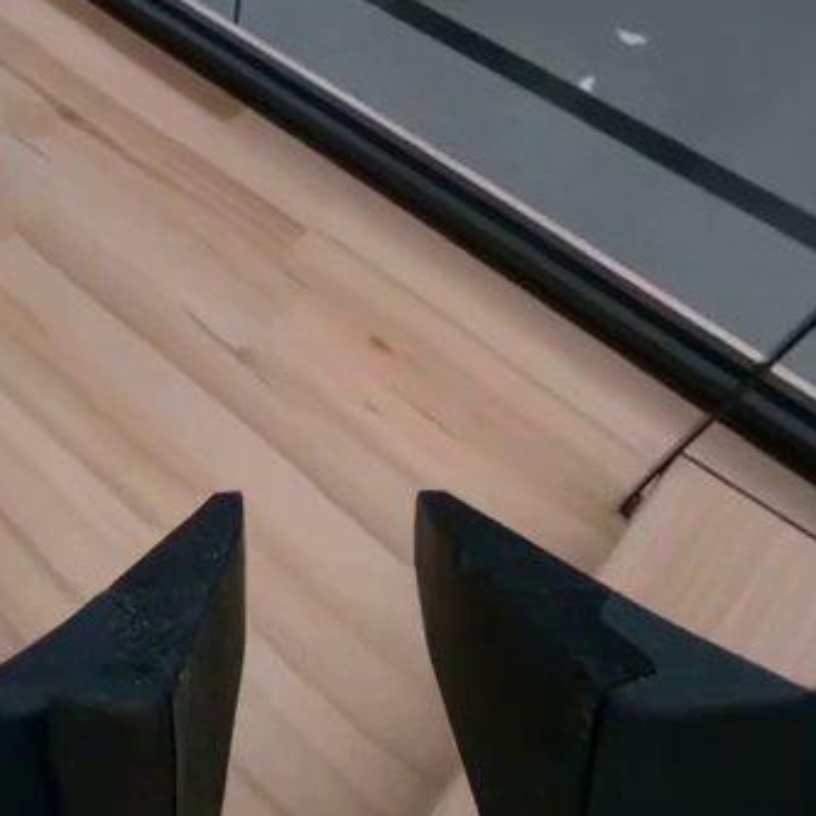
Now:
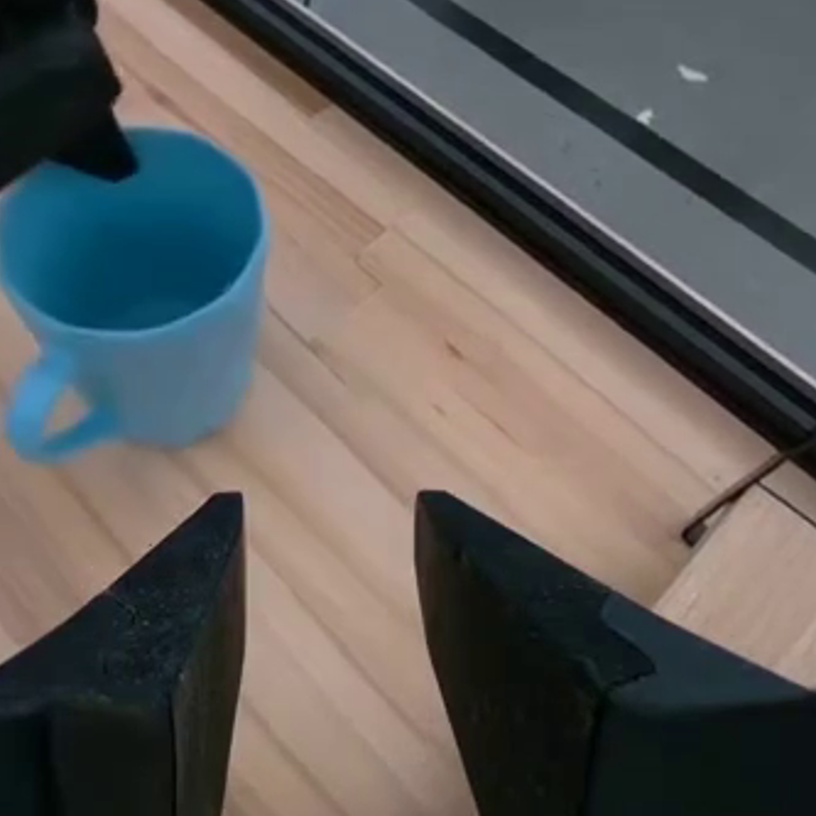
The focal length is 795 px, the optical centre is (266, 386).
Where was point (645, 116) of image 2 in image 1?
[587, 83]
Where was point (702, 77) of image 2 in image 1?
[640, 39]
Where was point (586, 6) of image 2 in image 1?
out of view
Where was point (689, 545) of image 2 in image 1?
[626, 518]
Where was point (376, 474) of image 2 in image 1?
[311, 477]
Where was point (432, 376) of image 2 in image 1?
[362, 374]
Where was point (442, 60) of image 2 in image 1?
[379, 44]
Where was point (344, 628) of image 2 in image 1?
[290, 638]
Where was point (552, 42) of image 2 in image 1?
[487, 17]
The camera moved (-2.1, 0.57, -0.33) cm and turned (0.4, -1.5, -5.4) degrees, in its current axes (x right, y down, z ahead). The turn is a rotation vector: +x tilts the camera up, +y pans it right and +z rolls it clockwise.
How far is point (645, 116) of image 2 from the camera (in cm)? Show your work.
Same point in image 1: (587, 83)
Lens distortion: small
Without the rotation = (587, 83) rotated by (-0.4, 1.5, 5.4) degrees = (638, 119)
Disparity in x = 638 − 645 = -7 px, too small to triangulate
Depth ≈ 157.7 cm
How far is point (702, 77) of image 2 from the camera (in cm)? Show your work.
Same point in image 1: (640, 39)
Lens distortion: small
Without the rotation = (640, 39) rotated by (-0.4, 1.5, 5.4) degrees = (696, 79)
Disparity in x = 696 − 702 = -6 px, too small to triangulate
Depth ≈ 162.8 cm
